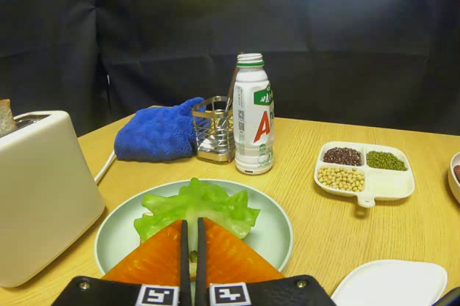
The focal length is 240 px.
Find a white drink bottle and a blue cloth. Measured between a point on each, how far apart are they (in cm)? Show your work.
White drink bottle: at (253, 121), depth ≈ 33.9 cm
Blue cloth: at (159, 133), depth ≈ 46.4 cm
Gap across the image ≈ 15.6 cm
Depth gap = 46.4 - 33.9 = 12.5 cm
Distance = sqrt(gap across the image^2 + depth gap^2) = sqrt(15.6^2 + 12.5^2) = 20.0 cm
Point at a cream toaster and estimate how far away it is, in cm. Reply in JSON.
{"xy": [12, 198], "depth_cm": 17.0}
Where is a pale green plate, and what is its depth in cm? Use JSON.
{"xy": [276, 235], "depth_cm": 21.3}
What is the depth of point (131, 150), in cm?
45.7
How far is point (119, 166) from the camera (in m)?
0.456
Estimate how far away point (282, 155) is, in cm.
41.7
